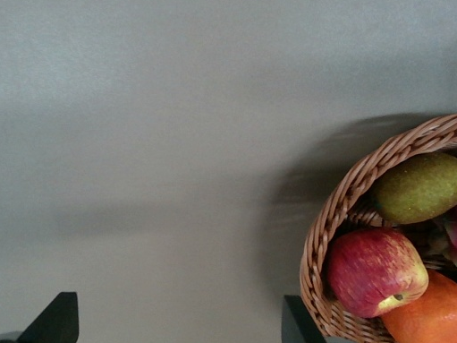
Suppose the image is rotated 180 degrees. Which of the apple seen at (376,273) or the orange fruit seen at (438,328) would end up nearer the bottom edge?
the apple
If the gripper and the apple were listed in the camera's left-to-right order, would the apple come first?
no
Were the apple moved across to the gripper's other side, would it appear left of the gripper in the image?
yes
If a banner gradually covered the image from the top down, which of the orange fruit seen at (438,328) or the apple would be hidden first?
the apple
